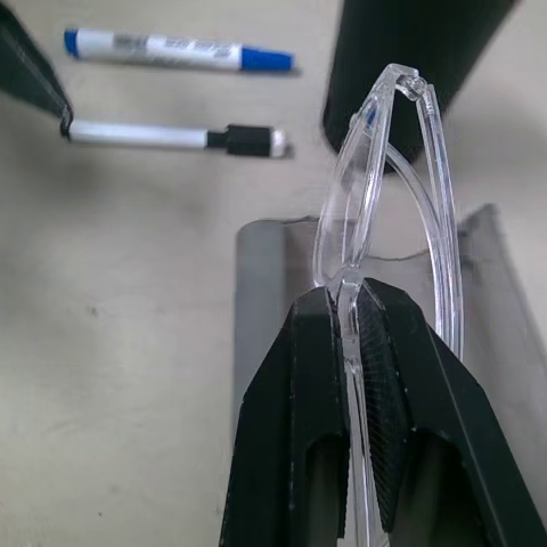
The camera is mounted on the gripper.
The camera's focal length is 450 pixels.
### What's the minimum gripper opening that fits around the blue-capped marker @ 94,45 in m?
0.016 m

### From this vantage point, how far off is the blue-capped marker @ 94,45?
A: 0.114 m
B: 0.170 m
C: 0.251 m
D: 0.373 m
C

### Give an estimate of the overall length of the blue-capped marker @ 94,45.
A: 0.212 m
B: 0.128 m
B

